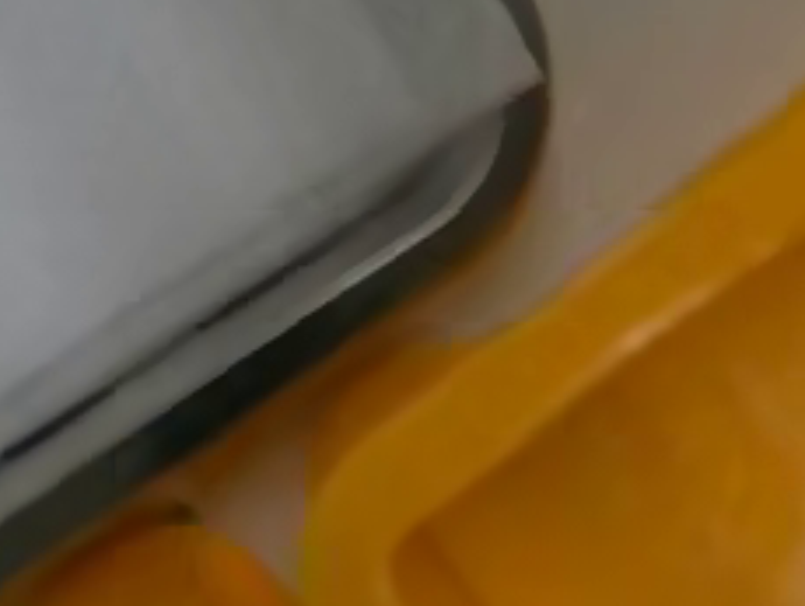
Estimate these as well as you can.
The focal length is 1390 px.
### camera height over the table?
10.8 in

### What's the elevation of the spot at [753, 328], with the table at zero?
0.0 in

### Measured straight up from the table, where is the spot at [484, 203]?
1.1 in

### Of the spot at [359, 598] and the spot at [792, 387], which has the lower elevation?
the spot at [792, 387]

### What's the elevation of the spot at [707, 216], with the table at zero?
2.5 in

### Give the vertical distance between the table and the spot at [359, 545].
2.5 in

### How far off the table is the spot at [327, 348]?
1.0 in

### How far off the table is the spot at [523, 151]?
1.2 in

